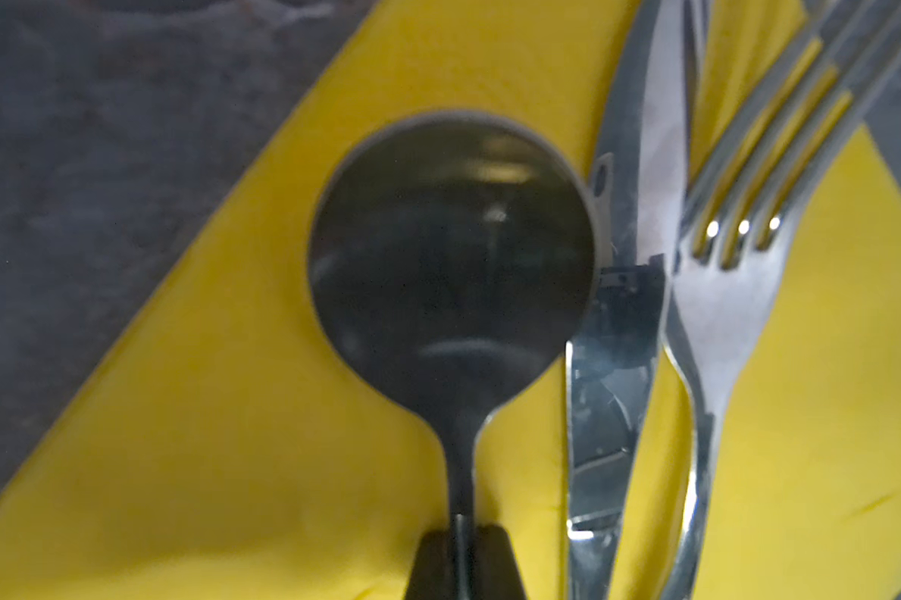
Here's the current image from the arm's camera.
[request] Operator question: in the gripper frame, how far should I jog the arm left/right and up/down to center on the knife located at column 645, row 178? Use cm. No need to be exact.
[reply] 3 cm right, then 7 cm up
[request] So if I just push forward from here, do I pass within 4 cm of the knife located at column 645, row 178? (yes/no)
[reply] no
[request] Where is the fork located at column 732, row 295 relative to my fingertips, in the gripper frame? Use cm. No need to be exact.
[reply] 5 cm right, then 5 cm up, then 1 cm forward
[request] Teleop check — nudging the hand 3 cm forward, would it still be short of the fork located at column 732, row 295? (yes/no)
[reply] no
